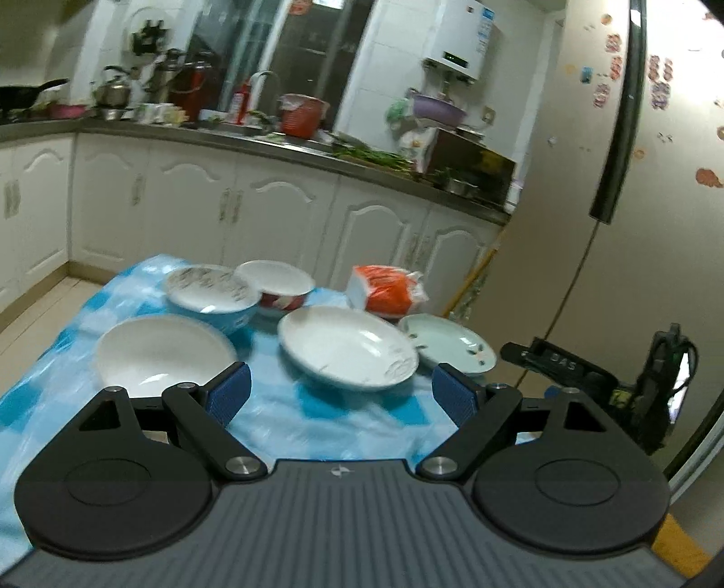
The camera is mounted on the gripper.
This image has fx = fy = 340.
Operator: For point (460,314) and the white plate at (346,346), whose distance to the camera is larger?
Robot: Point (460,314).
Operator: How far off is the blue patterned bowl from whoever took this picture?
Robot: 39.8 cm.
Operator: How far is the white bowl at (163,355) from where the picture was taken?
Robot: 26.6 cm.
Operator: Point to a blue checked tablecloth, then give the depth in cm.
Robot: (317,430), 28.8 cm
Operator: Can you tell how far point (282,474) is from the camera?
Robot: 5.8 cm.
